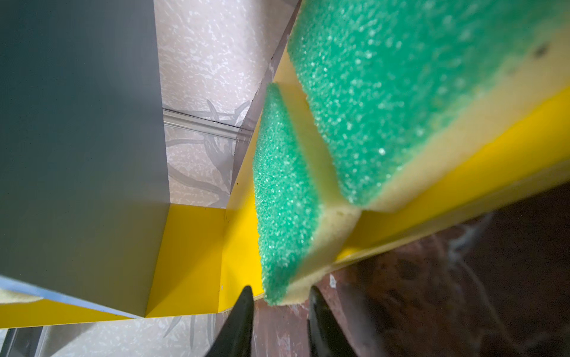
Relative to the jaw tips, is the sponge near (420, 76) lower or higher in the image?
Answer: higher
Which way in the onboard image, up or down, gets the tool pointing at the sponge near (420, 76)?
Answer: up
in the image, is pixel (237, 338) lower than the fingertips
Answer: yes
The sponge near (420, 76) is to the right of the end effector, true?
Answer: yes
